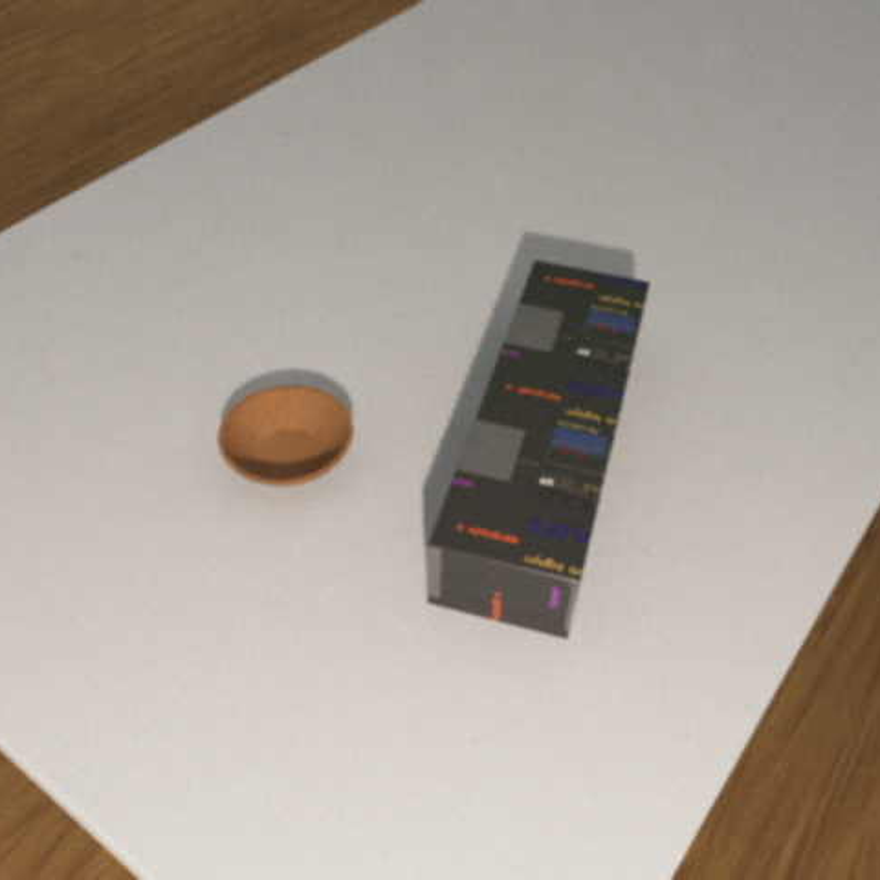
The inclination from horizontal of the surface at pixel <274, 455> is 0°.
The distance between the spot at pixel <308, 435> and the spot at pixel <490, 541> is 7 inches.
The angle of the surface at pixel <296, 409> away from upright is 44°.
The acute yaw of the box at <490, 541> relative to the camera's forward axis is 16°.
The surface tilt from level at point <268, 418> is 44°.
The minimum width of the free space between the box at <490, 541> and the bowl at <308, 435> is 3 inches.
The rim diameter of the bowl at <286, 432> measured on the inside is 3 inches.
